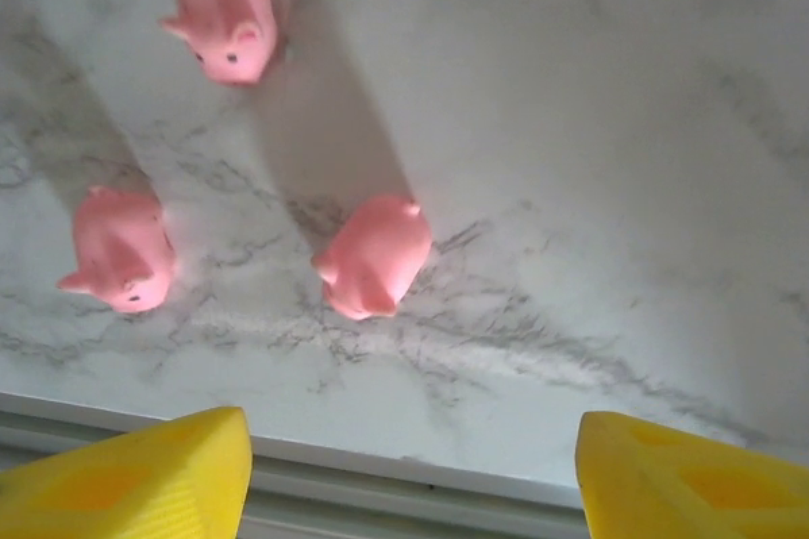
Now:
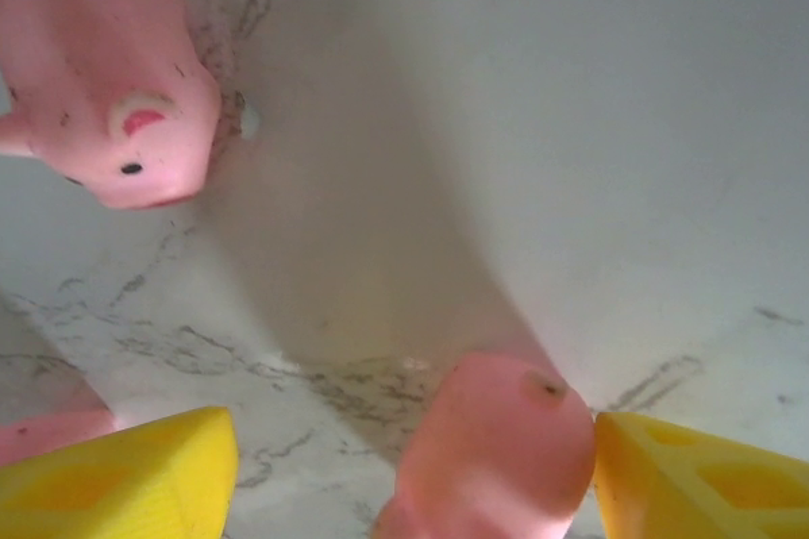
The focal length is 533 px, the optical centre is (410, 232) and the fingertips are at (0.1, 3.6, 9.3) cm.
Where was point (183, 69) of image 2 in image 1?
[266, 17]
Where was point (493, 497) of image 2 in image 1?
[373, 252]
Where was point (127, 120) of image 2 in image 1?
[241, 33]
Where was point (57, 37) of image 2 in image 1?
out of view
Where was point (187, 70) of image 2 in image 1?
[268, 18]
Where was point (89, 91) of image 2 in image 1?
[224, 15]
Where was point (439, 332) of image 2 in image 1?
[364, 187]
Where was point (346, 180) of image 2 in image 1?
[332, 94]
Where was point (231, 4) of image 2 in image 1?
out of view
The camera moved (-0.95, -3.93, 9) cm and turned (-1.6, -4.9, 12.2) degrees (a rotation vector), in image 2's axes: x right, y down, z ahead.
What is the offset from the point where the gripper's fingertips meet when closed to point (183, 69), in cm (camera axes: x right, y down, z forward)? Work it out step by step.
In image 1: (266, 17)
Lens distortion: small
Corrected for the turn = (266, 17) rotated by (1.6, 4.9, -12.2) degrees = (269, 35)
Shift in x = 269 − 183 = 86 px
Pixels from centre = 269 − 410 = -141 px
Depth = (focal length × move right − pixels from centre × move ahead) / shift = (533 × (-0.95) − (-141) × 9) / 86 = (-506.35 − (-1269)) / 86 = 762.65 / 86 = 8.9 cm
Right of the camera = (x − centre x) × depth / focal length = (183 − 410) × 8.9 / 533 = -3.8 cm
Down from the camera = (y − centre y) × depth / focal length = (69 − 232) × 8.9 / 533 = -2.7 cm
From the fingertips = (right, down, depth) − fingertips = (-3.8, -2.7, 8.9) − (0.1, 3.6, 9.3) = (-3.9, -6.3, -0.4) cm
Would closing now pinch that exact spot? no
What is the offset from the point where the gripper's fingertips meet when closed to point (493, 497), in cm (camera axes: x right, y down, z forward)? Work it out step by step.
In image 1: (373, 252)
Lens distortion: small
Corrected for the turn = (373, 252) rotated by (1.6, 4.9, -12.2) degrees = (422, 240)
Shift in y = 240 − 497 = -257 px
Pixels from centre = 240 − 232 = 8 px
Depth = (focal length × move down − pixels from centre × move ahead) / shift = (533 × (-3.93) − 8 × 9) / (-257) = (-2094.69 − 72) / (-257) = -2166.69 / (-257) = 8.4 cm
Right of the camera = (x − centre x) × depth / focal length = (493 − 410) × 8.4 / 533 = 1.3 cm
Down from the camera = (y − centre y) × depth / focal length = (497 − 232) × 8.4 / 533 = 4.2 cm
From the fingertips = (right, down, depth) − fingertips = (1.3, 4.2, 8.4) − (0.1, 3.6, 9.3) = (1.2, 0.6, -0.9) cm
Would closing now pinch that exact spot? yes
